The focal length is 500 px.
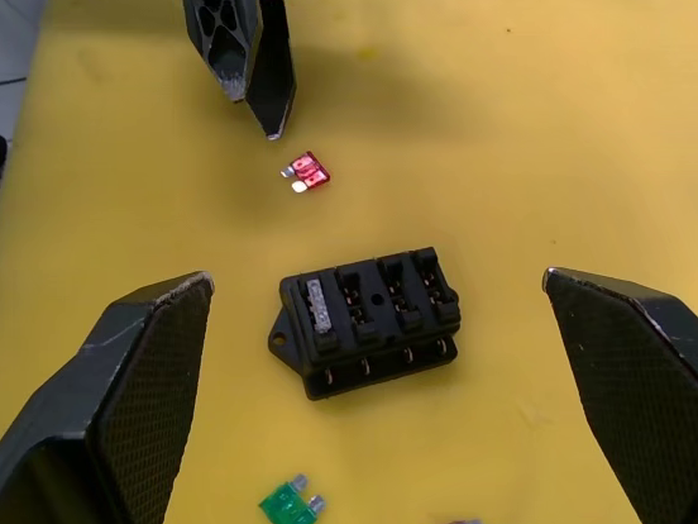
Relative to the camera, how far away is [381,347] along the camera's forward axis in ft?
0.611

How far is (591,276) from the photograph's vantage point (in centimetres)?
9.5

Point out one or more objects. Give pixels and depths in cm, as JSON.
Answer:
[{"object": "red fuse", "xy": [307, 174], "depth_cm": 23.8}, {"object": "green fuse", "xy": [290, 510], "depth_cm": 17.1}, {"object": "grey fuse", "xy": [323, 311], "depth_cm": 18.3}, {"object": "fuse box", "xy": [369, 322], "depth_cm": 18.3}]

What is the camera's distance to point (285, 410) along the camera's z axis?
0.626ft

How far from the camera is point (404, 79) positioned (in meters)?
0.278

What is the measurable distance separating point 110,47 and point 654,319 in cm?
28.0

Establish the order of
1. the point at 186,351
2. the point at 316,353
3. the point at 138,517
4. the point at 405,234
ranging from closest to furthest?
the point at 138,517 < the point at 186,351 < the point at 316,353 < the point at 405,234

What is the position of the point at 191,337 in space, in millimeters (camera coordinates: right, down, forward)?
(-29, 14, 91)

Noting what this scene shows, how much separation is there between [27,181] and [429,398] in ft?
0.653

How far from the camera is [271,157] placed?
0.241 meters

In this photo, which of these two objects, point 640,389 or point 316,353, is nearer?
point 640,389

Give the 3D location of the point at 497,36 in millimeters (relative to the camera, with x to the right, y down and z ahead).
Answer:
(93, -142, 305)

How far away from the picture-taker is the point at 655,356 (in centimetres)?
7.1

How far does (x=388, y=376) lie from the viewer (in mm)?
193

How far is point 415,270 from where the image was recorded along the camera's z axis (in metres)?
0.199

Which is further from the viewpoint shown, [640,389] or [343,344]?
[343,344]

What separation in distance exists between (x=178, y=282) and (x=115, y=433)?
35 millimetres

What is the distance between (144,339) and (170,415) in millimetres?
16
